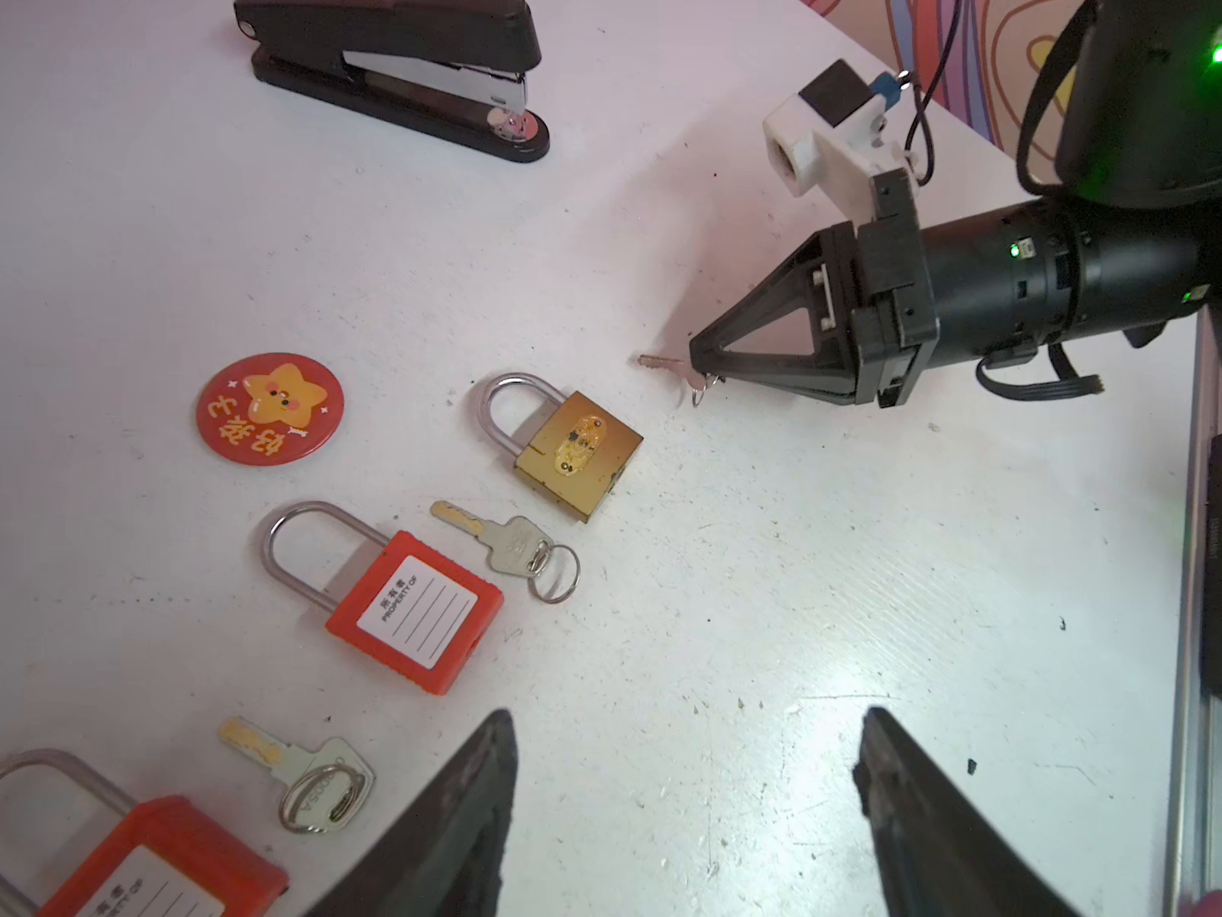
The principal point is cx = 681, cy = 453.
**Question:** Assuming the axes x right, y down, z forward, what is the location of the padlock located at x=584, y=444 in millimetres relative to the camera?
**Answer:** -46, -3, 231

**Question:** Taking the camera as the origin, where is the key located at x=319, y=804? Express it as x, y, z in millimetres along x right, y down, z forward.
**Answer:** -123, 110, 171

